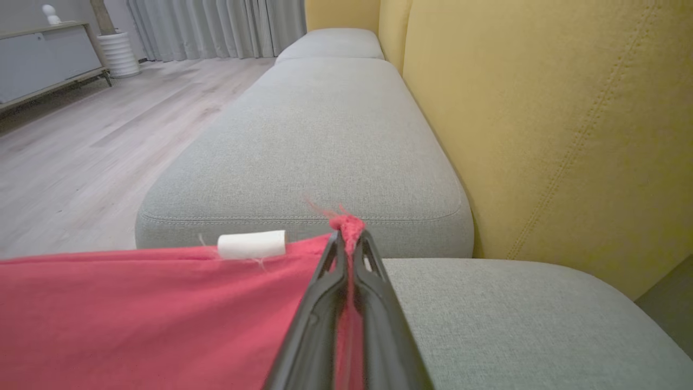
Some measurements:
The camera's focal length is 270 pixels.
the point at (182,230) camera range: 392 mm
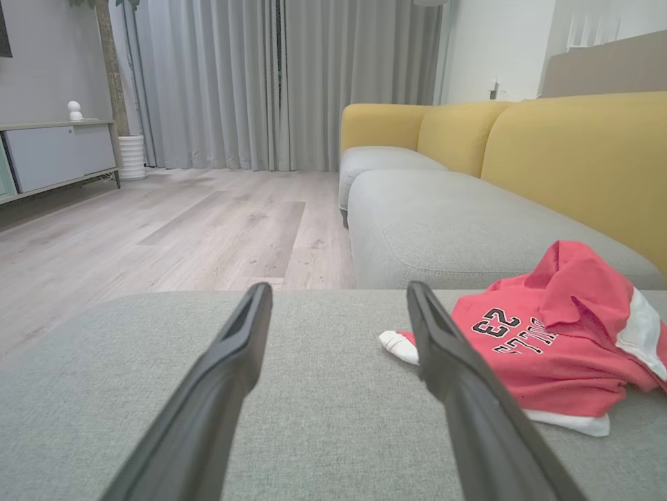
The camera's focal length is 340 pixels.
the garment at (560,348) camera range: 246 mm
